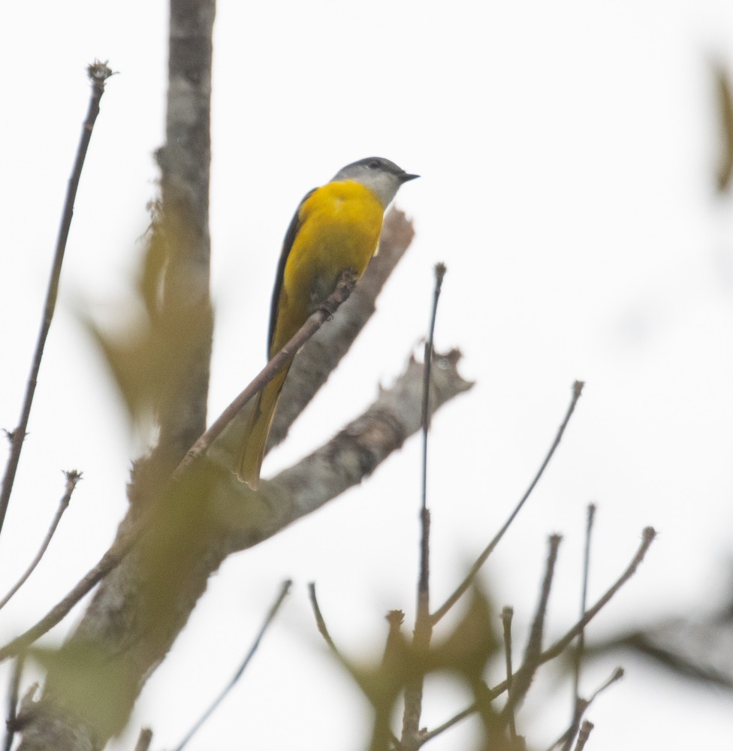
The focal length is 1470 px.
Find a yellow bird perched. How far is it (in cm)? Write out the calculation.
Position in the image: (317, 271)
Edges: (238, 476), (373, 156)
Apparent size = sqrt((373 - 238)^2 + (476 - 156)^2) = 347 px
Physical size ≈ 16.5 cm
Distance = focal length * physical size / apparent size = 1470 * 16.5 / 347 = 69.9 cm
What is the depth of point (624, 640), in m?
0.26
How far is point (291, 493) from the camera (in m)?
0.57
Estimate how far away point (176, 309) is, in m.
0.27
